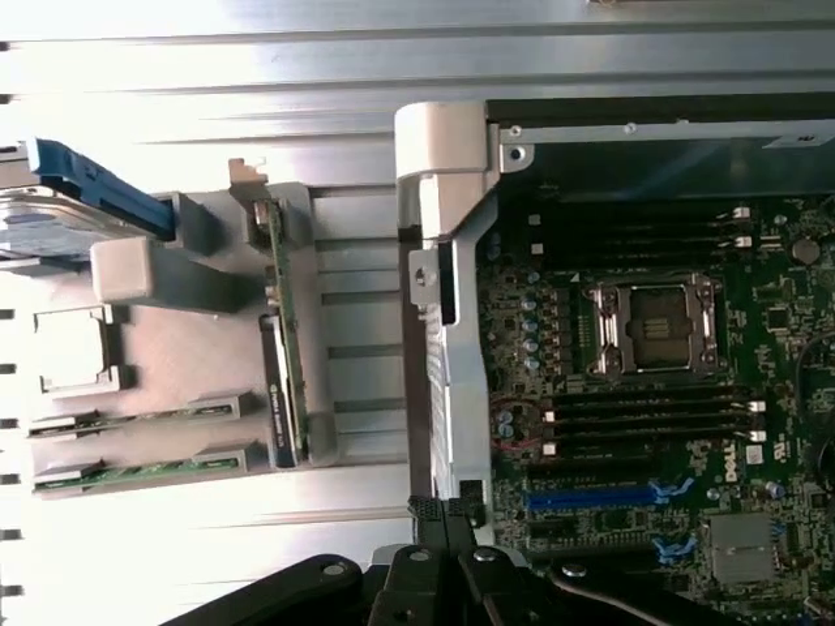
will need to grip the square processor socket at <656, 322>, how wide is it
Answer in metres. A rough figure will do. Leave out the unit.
0.09

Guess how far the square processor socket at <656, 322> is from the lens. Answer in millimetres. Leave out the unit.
365

